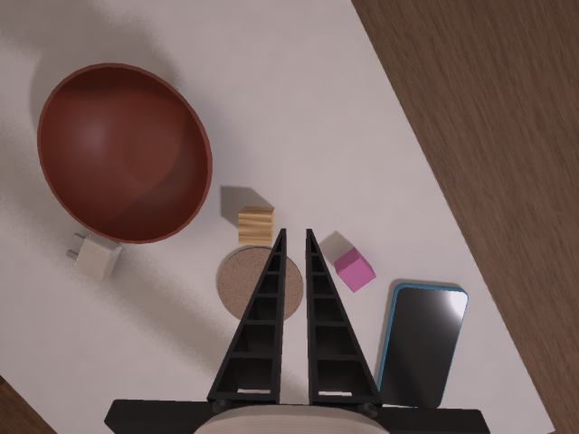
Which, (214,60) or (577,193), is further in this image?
(577,193)

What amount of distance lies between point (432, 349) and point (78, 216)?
38.4 centimetres

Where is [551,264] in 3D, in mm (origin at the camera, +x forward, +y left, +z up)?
(944, -861, -156)

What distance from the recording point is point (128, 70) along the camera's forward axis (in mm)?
227

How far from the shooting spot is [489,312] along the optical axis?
12.33 inches

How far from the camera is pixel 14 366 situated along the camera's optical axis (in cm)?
36.8

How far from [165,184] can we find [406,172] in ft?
0.789

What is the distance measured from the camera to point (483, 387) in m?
0.339

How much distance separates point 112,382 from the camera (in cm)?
36.7

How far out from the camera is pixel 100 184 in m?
0.282

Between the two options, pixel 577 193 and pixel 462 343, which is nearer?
pixel 462 343

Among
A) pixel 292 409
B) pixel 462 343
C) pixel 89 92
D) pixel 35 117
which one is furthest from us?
pixel 462 343

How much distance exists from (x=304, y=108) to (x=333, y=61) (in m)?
0.048

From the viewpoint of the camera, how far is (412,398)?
33.8 cm

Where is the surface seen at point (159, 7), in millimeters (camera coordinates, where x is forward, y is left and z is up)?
(254, 115, 185)

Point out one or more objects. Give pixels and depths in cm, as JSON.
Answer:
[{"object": "coaster", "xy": [245, 278], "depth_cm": 31.4}, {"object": "cube", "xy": [354, 269], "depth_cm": 27.8}, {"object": "block", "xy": [256, 225], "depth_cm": 26.9}, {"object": "phone", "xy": [420, 344], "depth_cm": 31.8}, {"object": "plug", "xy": [95, 256], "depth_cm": 30.0}, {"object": "bowl", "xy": [124, 153], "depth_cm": 28.5}]

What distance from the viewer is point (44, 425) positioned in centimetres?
119.6

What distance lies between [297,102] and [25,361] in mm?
459
